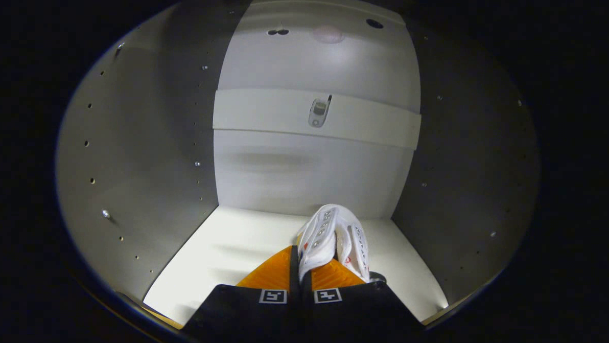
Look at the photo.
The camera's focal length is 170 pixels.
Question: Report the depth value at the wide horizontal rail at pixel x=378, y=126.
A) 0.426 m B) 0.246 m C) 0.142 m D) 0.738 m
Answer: B)

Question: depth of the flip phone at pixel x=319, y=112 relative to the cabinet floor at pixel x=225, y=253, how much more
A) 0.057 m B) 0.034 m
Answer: A)

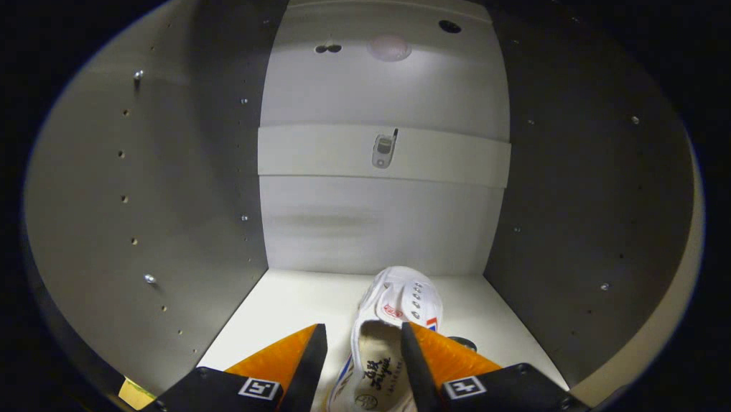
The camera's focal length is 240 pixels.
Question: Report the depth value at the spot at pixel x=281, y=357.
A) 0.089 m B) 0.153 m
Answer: A)

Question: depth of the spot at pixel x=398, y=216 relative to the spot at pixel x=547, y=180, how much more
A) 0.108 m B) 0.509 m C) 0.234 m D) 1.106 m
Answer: A)

